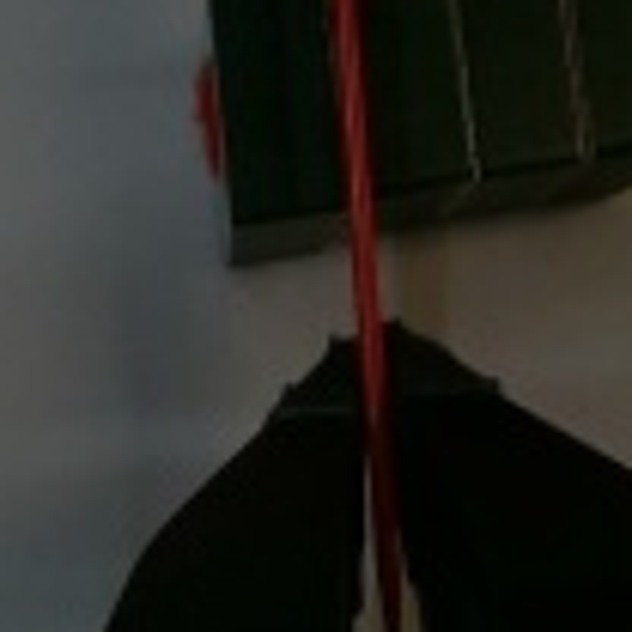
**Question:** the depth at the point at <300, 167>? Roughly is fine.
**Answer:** approximately 15cm

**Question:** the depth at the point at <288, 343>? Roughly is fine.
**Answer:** approximately 18cm

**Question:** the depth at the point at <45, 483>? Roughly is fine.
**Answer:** approximately 17cm

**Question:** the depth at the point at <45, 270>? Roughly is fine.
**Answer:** approximately 18cm

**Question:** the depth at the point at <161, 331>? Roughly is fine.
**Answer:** approximately 18cm

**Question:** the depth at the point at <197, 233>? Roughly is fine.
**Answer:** approximately 18cm

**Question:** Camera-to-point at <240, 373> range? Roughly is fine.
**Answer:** approximately 18cm

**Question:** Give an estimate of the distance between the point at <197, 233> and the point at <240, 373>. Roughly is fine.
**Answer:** approximately 2cm

